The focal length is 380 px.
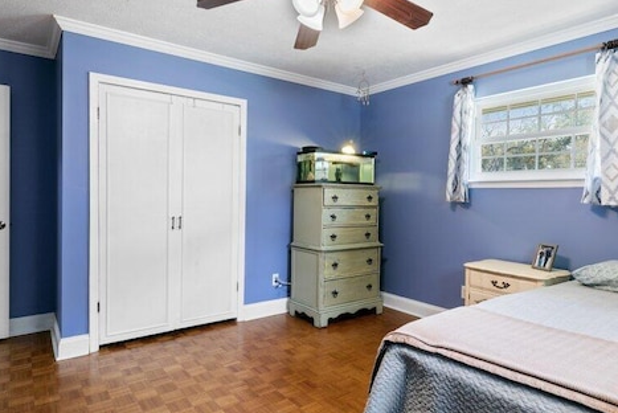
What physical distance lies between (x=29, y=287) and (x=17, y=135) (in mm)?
1264

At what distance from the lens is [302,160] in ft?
12.5

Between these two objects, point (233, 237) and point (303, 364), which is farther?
point (233, 237)

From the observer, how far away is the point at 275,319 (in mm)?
3598

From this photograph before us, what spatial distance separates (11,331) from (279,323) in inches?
86.5

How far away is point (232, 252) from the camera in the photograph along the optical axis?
3.47 metres

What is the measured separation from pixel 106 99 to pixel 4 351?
199 centimetres

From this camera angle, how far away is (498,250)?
3.20 m

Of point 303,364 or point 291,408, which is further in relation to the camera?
point 303,364

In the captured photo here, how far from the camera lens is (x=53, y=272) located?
3.22m

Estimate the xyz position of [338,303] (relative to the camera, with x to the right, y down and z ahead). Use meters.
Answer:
(0.26, 0.90, 3.53)

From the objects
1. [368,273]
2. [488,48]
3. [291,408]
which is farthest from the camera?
[368,273]

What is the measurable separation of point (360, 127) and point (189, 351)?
2972 mm

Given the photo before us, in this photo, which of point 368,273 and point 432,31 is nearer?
point 432,31

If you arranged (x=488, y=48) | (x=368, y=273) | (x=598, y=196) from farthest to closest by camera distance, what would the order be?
(x=368, y=273) > (x=488, y=48) > (x=598, y=196)

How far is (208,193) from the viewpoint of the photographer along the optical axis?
130 inches

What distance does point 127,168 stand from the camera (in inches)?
114

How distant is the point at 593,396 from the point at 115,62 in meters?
3.26

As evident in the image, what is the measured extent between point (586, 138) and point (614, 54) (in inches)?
21.8

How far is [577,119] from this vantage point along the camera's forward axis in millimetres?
2815

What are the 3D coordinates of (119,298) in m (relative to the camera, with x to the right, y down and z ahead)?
(-1.45, 0.71, 2.88)

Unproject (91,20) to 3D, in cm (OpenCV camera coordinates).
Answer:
(-152, -130, 263)

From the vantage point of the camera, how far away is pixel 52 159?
3.20 meters
